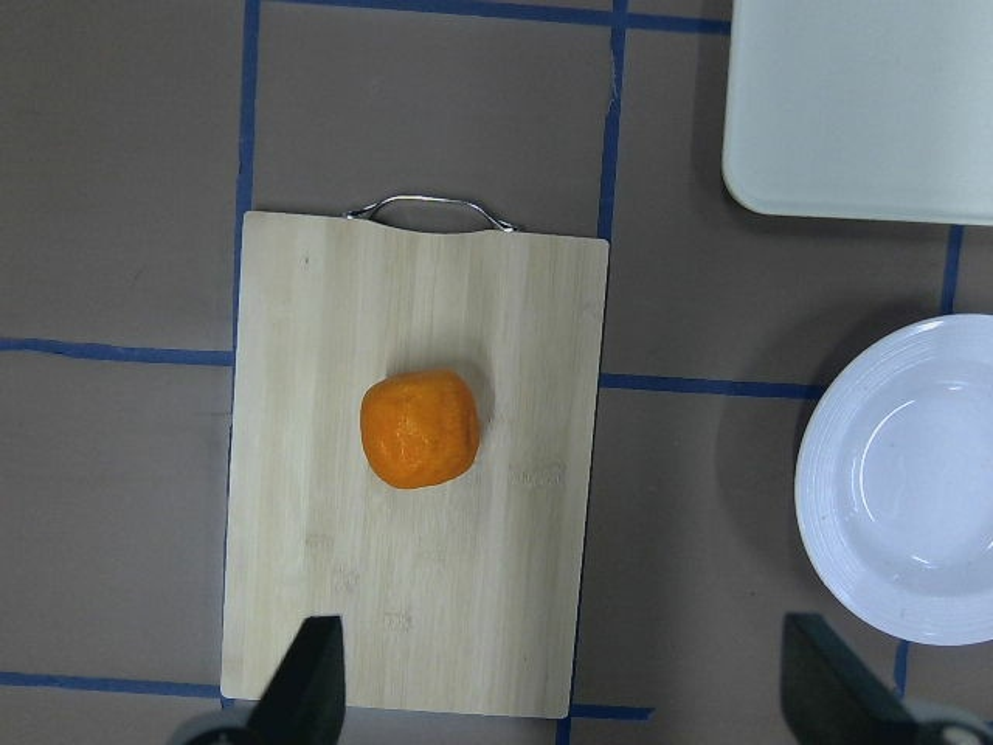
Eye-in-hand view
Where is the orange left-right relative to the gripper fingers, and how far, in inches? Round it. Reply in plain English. Roughly 2 inches left.
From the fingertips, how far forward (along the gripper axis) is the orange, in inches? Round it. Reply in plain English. 10 inches forward.
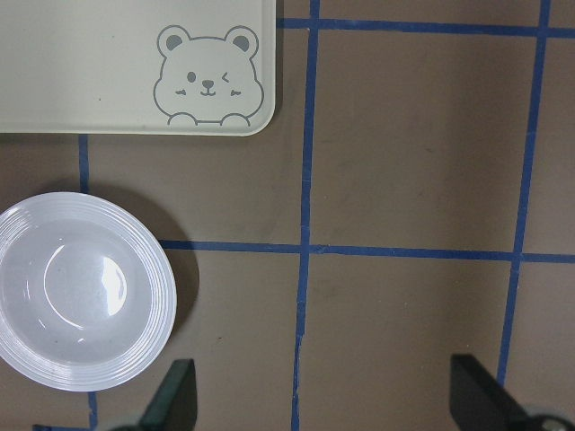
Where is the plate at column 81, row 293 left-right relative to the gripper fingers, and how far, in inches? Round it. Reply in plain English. Roughly 10 inches left.
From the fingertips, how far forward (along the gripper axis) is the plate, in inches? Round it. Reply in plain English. 12 inches forward.
